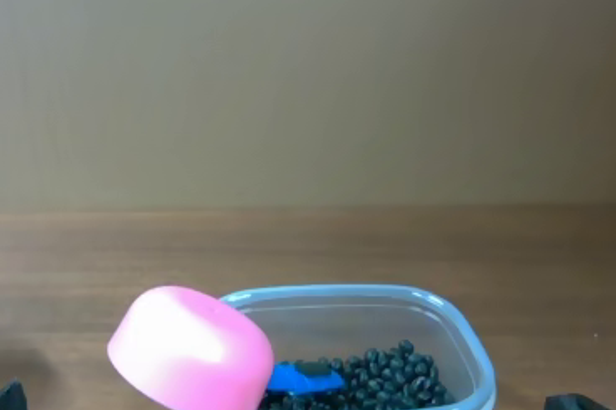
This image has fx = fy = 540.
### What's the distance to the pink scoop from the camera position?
about 218 millimetres

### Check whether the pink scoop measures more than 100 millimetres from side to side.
no

